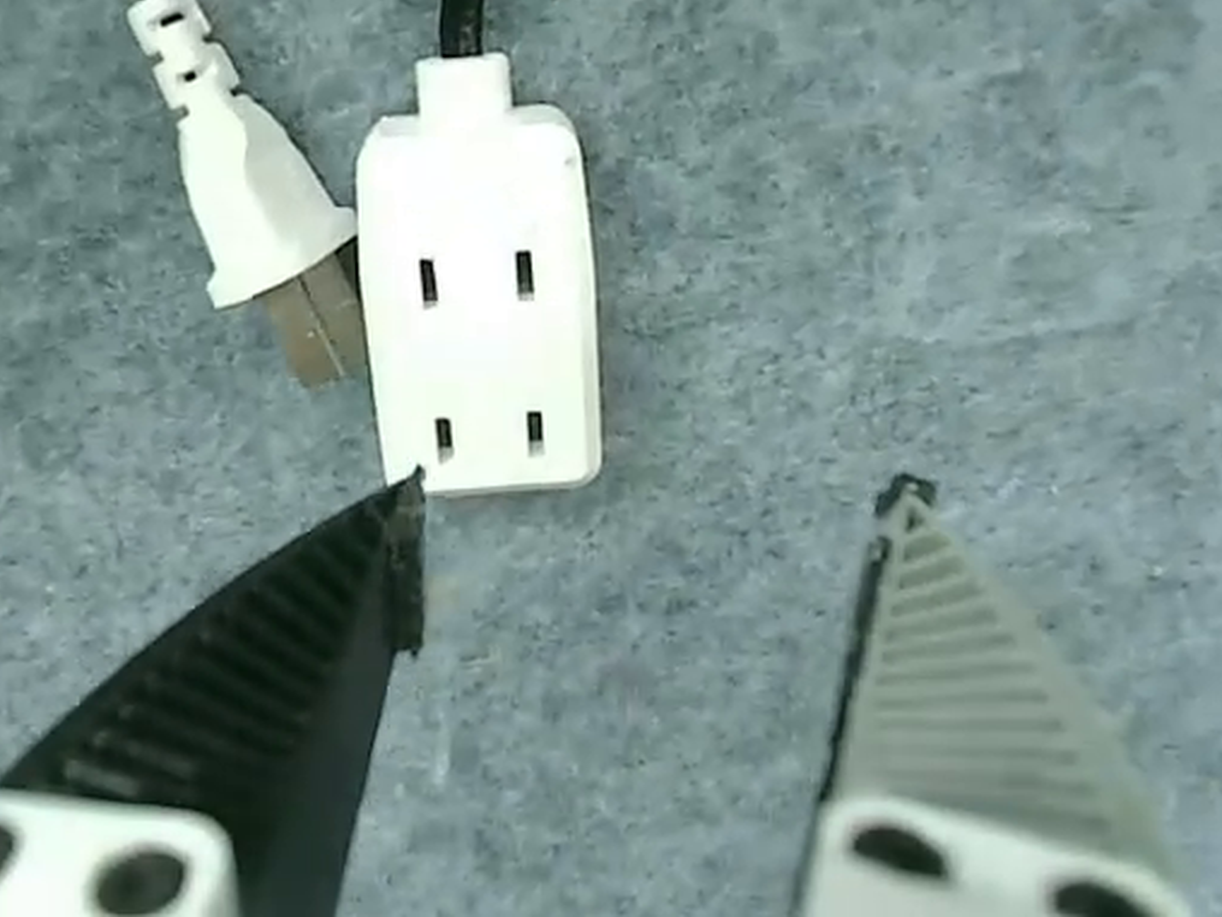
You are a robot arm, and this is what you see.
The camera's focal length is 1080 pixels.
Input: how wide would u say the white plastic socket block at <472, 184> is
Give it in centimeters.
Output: 2.9 cm.
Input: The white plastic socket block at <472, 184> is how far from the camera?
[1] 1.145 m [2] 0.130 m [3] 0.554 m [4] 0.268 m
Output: [2] 0.130 m
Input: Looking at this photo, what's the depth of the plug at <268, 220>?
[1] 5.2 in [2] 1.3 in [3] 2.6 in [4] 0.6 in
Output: [1] 5.2 in
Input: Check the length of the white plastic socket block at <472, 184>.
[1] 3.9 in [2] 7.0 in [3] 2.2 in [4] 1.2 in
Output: [3] 2.2 in
